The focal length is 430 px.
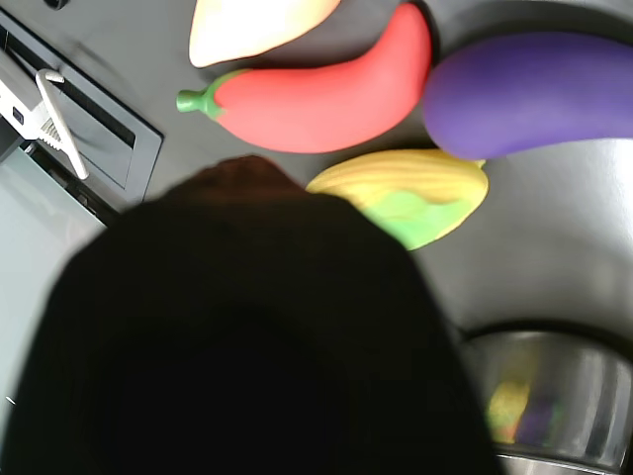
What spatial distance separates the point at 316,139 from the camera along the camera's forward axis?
0.602 feet

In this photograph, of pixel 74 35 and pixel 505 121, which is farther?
pixel 74 35

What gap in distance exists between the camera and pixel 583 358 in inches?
8.67

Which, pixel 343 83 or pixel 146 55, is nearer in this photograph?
pixel 343 83

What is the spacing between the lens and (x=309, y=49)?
0.592 ft

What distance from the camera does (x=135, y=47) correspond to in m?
0.231

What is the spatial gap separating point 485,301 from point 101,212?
16.75 inches

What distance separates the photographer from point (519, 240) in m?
0.213

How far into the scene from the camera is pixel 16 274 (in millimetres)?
398

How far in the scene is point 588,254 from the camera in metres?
0.191

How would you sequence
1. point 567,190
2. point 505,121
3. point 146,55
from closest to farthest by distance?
point 505,121 < point 567,190 < point 146,55

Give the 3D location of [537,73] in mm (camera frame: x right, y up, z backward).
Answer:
(74, 53, -110)

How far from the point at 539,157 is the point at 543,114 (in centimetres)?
5.8

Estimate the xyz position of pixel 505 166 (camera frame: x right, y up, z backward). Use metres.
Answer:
(0.094, 0.035, -0.181)

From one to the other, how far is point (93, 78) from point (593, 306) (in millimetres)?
393

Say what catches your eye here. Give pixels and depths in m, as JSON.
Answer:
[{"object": "chilli", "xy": [326, 94], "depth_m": 0.167}]

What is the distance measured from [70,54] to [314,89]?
0.227 m

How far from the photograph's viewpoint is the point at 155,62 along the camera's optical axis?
0.237 m
